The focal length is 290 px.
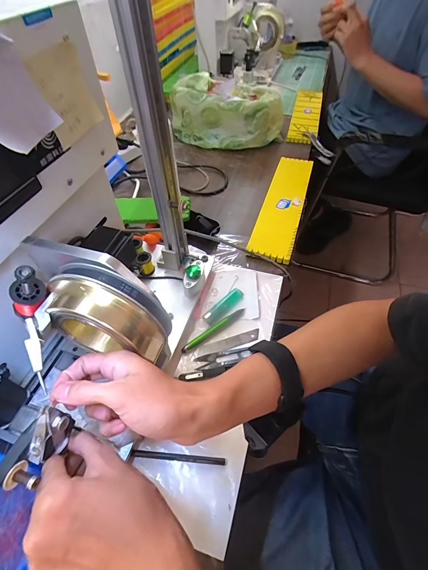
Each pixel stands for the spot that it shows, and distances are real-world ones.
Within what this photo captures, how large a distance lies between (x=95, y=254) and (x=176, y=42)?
115.6 cm

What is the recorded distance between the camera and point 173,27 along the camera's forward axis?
1.000 m

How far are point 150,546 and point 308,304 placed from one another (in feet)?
3.637

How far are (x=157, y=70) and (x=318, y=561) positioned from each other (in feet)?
1.928

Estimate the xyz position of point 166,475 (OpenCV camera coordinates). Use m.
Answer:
(-0.054, 0.219, 0.330)

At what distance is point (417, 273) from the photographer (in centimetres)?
147.1

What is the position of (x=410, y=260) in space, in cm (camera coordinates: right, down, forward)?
(98.7, -12.4, 143.8)

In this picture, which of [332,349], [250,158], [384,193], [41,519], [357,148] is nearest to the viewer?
[41,519]

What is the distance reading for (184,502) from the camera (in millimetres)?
310

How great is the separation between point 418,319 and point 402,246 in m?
1.339

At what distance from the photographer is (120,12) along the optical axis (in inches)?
9.51

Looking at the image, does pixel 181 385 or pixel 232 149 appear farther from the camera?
pixel 232 149

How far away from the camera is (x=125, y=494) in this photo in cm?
21.6

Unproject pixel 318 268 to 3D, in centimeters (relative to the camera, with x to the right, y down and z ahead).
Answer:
(47.8, -7.4, 131.0)

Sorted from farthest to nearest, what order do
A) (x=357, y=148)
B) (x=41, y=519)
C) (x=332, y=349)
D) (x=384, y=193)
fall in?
(x=384, y=193) → (x=357, y=148) → (x=332, y=349) → (x=41, y=519)

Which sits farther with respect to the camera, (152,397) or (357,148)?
(357,148)

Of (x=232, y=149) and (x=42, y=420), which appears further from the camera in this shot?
(x=232, y=149)

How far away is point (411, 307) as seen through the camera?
0.294 m

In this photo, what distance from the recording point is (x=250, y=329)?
437mm

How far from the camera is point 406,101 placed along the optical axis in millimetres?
762

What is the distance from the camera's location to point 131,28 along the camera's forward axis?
24.8 centimetres

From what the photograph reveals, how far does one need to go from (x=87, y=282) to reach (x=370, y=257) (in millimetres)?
1382

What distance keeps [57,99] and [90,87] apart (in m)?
0.051
